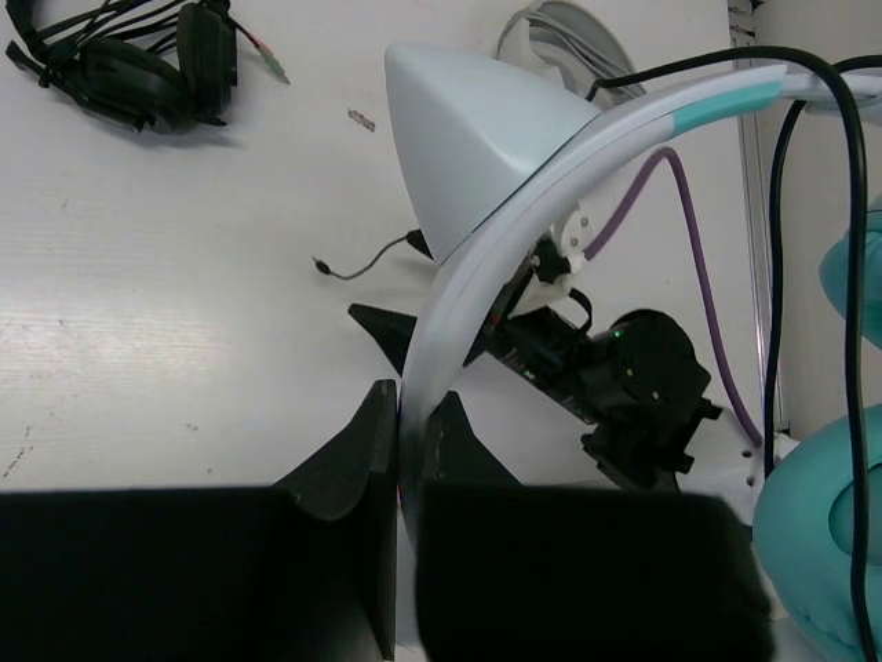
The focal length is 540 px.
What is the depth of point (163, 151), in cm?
47.4
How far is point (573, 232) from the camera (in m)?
0.326
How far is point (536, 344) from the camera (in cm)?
38.7
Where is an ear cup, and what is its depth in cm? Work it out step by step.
Position in the image: (207, 37)
Edge pixels: (179, 61), (236, 61)
Span in the image = 236 − 179 = 57 px
Real span ≈ 4.6 cm
Distance = focal length × real span / span in the image = 540 × 4.6 / 57 = 43.6 cm
